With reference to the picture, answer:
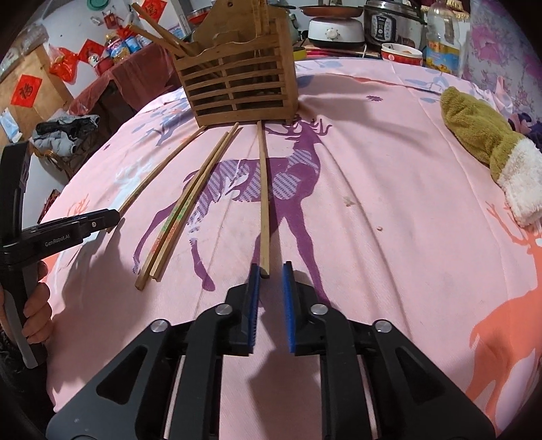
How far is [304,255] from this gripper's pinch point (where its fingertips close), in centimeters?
2.3

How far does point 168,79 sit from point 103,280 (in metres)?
2.154

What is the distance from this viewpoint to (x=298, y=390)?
8.2 cm

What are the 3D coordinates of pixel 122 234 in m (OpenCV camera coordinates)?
(-0.159, 0.019, 0.180)

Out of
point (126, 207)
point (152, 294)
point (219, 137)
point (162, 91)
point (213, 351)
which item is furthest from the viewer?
point (162, 91)

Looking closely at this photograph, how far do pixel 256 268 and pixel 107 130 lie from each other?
2.461m

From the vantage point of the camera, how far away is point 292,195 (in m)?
0.165

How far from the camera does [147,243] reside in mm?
166

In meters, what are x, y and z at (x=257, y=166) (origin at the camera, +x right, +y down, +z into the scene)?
(-0.013, -0.048, 0.196)

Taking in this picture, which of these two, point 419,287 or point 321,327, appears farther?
point 419,287

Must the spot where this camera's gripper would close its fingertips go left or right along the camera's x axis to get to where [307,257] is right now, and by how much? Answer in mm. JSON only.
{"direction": "right", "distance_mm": 22}

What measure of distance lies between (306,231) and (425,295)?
0.094 m

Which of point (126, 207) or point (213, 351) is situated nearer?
point (213, 351)

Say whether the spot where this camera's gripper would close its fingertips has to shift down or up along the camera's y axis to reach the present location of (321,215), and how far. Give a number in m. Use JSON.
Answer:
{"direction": "up", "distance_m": 0.037}

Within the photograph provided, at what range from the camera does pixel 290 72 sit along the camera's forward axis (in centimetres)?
21.2

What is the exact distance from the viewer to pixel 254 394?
84mm

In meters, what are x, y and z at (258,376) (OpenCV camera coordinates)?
(-0.007, 0.089, 0.091)

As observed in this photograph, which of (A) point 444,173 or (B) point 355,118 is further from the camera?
(B) point 355,118

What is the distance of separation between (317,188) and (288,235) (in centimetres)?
4.8

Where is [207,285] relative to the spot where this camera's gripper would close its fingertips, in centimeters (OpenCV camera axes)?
(-4.5, 1.1, 0.4)

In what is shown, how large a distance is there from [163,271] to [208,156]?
13.4 cm

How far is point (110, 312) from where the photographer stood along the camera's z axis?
0.127 meters

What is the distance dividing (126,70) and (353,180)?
1881mm

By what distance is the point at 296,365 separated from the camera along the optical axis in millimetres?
92

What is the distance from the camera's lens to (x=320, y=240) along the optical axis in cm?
13.6

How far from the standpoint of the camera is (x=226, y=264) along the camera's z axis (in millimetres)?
140

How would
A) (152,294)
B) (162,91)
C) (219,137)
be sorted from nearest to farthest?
(152,294) < (219,137) < (162,91)
